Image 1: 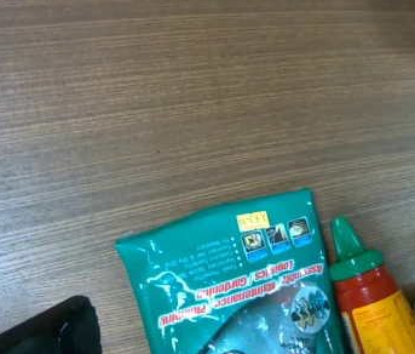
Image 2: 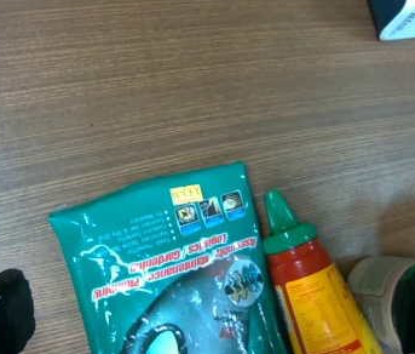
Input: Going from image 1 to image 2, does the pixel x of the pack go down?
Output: yes
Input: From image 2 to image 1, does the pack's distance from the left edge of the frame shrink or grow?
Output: grow
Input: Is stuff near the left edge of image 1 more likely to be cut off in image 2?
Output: yes
